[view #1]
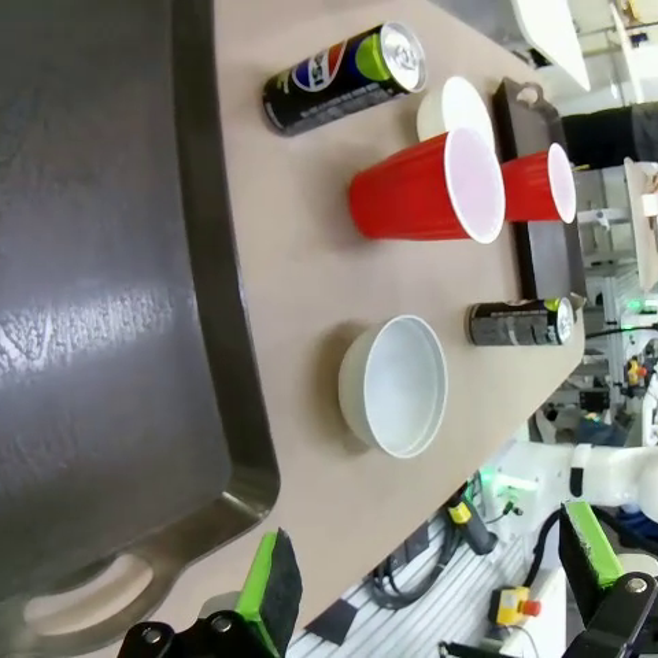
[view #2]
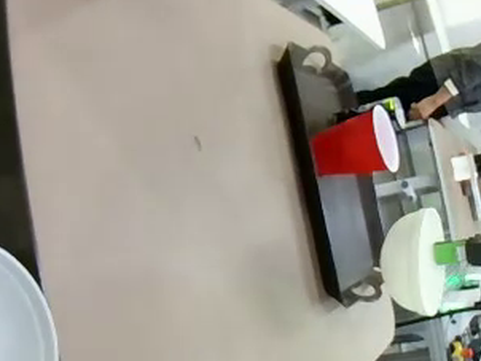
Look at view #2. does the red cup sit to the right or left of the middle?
right
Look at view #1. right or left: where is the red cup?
right
